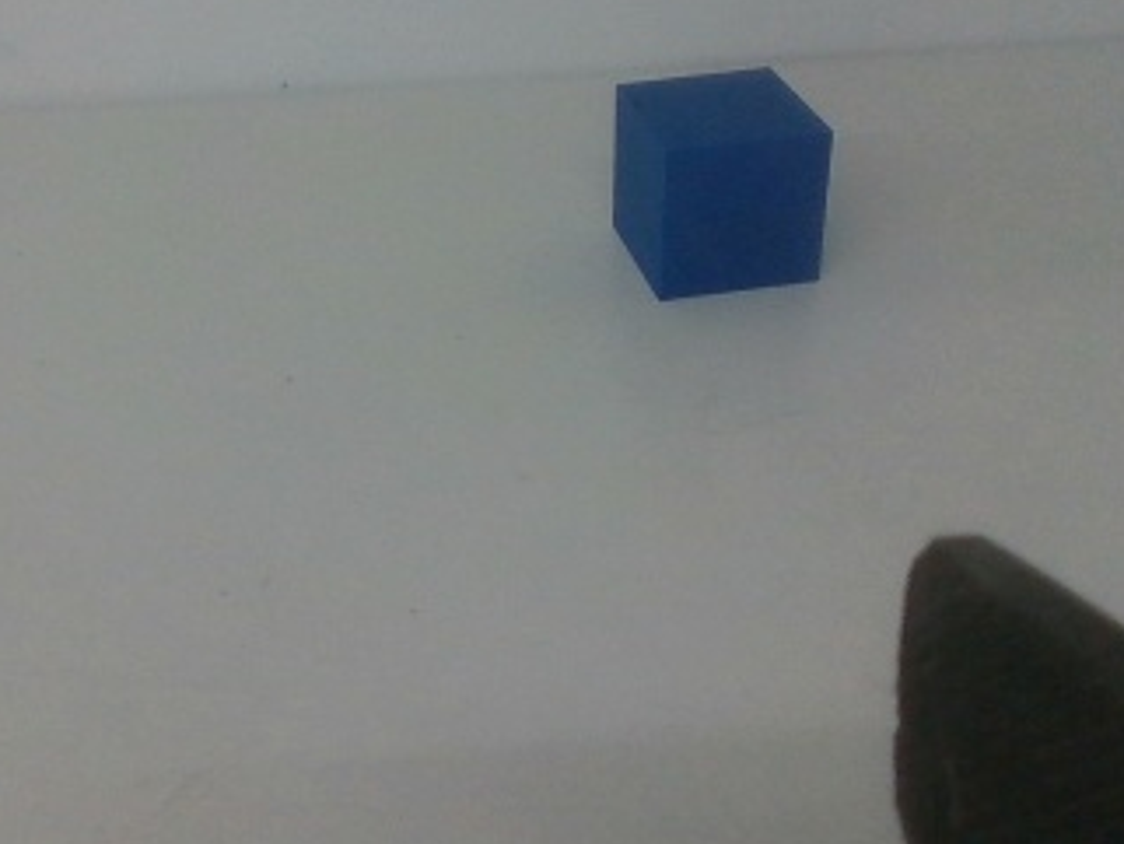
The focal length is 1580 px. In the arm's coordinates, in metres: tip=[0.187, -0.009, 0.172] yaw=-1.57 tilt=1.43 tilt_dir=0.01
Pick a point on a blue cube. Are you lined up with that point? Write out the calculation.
Blue cube: pixel (723, 183)
Spot straight below the gripper: below the image
Offset right in the image ≈ 0.091 m
Offset up in the image ≈ 0.329 m
Image right, in the arm's axes = (cos(yaw), sin(yaw)) = (cos(-1.57), sin(-1.57)) = (0.001, -1.000)
Image up, in the arm's axes = (-sin(yaw), cos(yaw)) = (1.000, 0.001)
Move = offset right × image right + offset up × image up = 0.091 × (0.001, -1.000) + 0.329 × (1.000, 0.001) = (0.329, -0.091) m
New position = tip + move = (0.187, -0.009) + (0.329, -0.091) = (0.516, -0.100) m
Distance to move = √(0.329² + (-0.091)²) = 0.341 m
Lined up (within 0.02 m)? 0.341 ≥ 0.02, so no
